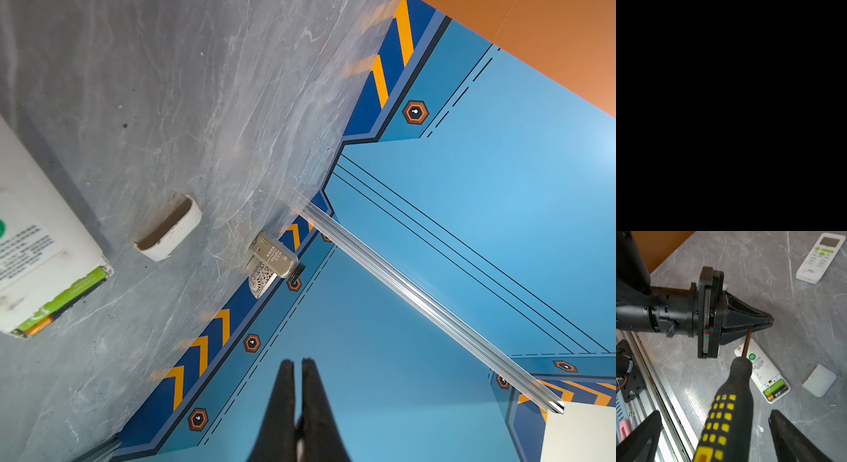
Question: To grab the loose white battery cover at pixel (818, 379), do I steer left or right?
Answer: right

Question: Estimate the sideways and vertical offset of the black-and-yellow screwdriver at pixel (731, 406) from the gripper's line of sight. In centimetres, please.
Answer: right: 1.0; up: 2.9

Question: how far ahead along the gripper direction is the loose white battery cover at pixel (818, 379)
In centimetres, please.
Answer: 12.5

Question: How long is a straight line from the fingertips to the white remote control at pixel (762, 368)? In centimetres, please.
Answer: 20.7

Question: Depth to the black-and-yellow screwdriver at pixel (731, 406), please. In centimetres, please.
Answer: 6.7

